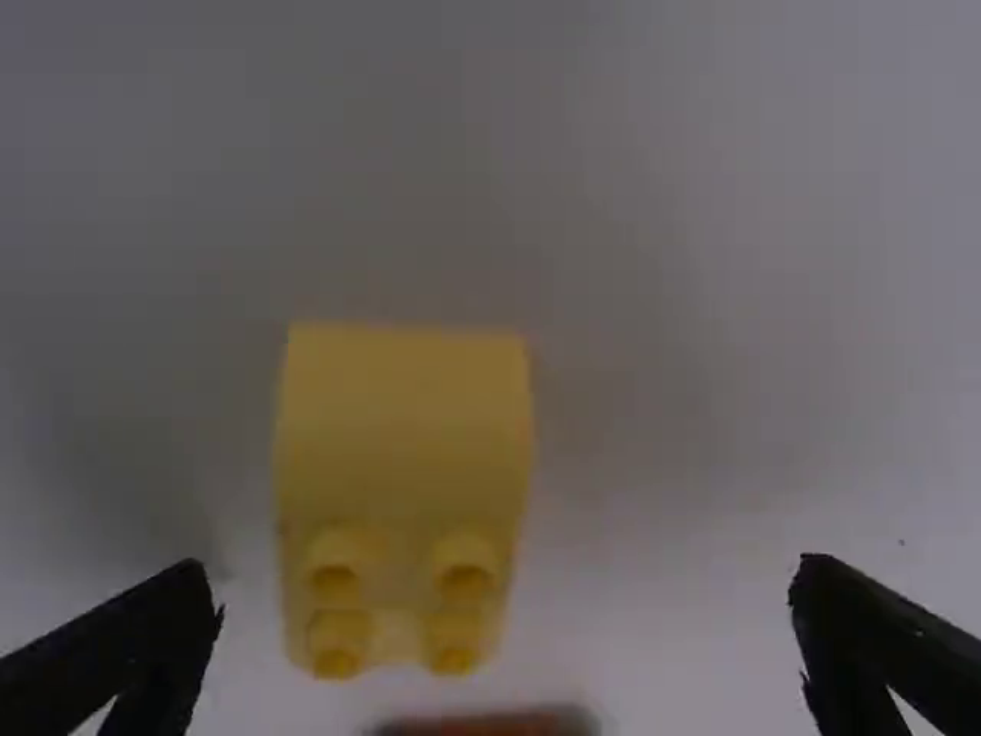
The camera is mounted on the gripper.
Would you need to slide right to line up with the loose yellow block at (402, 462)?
No.

